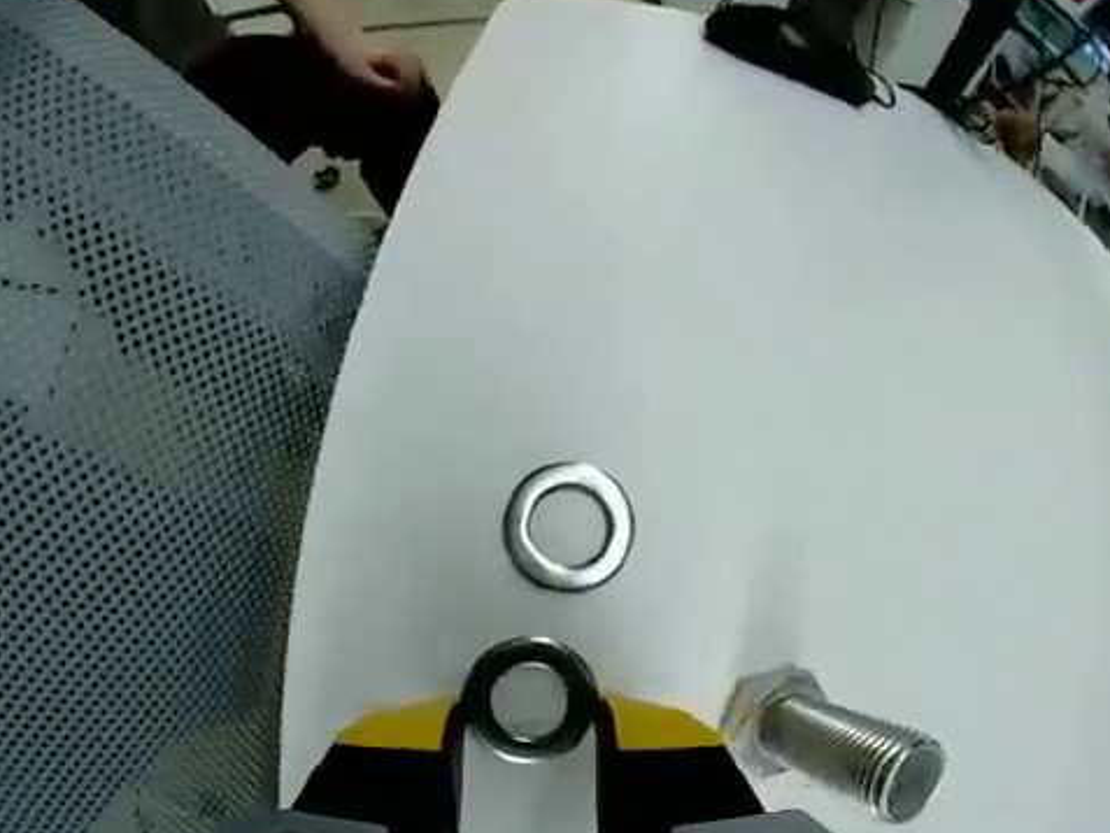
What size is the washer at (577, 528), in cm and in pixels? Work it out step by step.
Real size: about 3.8 cm
Edge pixels: (503, 528), (634, 528)
Size in the image = 634 - 503 = 131 px
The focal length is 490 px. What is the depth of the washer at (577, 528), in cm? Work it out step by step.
Distance from the camera = focal length * real size / size in the image = 490 * 3.8 / 131 = 14.2 cm
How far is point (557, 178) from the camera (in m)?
0.170
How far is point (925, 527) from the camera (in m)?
0.130
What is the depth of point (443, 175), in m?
0.175
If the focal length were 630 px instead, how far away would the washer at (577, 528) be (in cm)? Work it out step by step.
Distance from the camera = focal length * real size / size in the image = 630 * 3.8 / 131 = 18.3 cm
